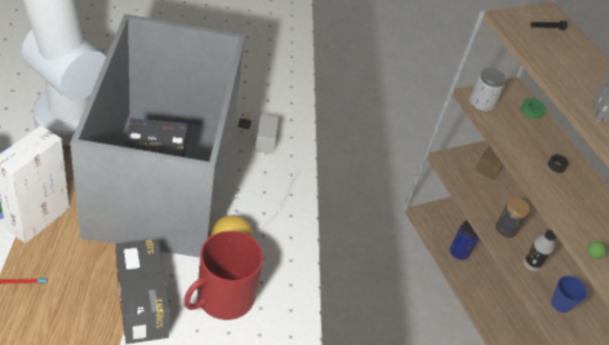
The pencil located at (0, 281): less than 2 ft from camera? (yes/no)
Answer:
No.
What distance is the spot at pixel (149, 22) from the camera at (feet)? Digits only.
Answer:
4
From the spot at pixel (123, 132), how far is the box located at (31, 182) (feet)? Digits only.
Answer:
1
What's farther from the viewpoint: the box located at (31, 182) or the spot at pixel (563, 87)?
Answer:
spot at pixel (563, 87)
